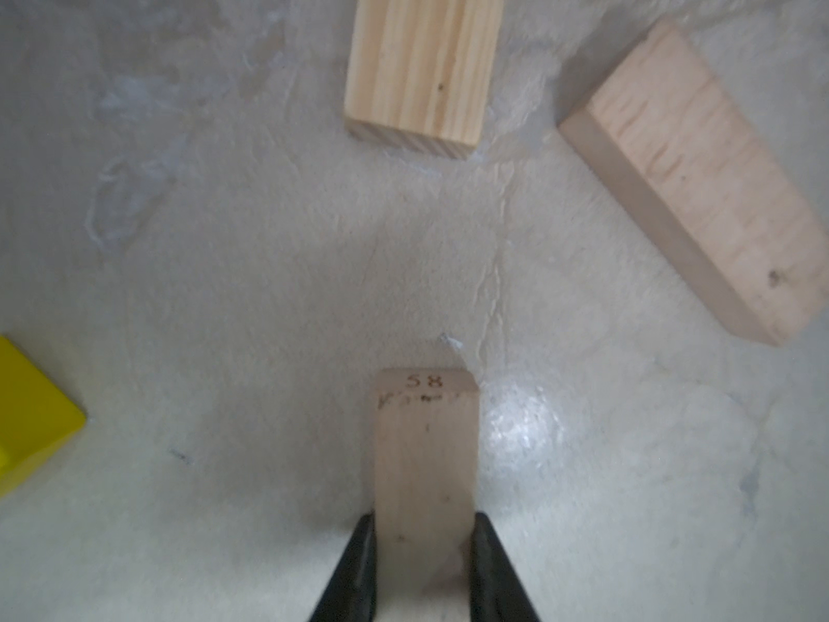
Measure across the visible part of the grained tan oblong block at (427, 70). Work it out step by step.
Real size ≈ 2.9 cm
Opposite edges: (348, 59), (490, 80)
Size in the image = √((490 - 348)² + (80 - 59)²) = 144 px
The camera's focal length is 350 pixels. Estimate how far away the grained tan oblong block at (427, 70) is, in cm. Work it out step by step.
Depth = focal length · real size / size in the image = 350 · 2.9 / 144 = 7.0 cm
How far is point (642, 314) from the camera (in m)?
0.097
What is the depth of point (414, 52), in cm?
7.1
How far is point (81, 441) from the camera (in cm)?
9.1
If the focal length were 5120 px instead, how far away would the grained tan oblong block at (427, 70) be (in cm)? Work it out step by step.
Depth = focal length · real size / size in the image = 5120 · 2.9 / 144 = 103.1 cm
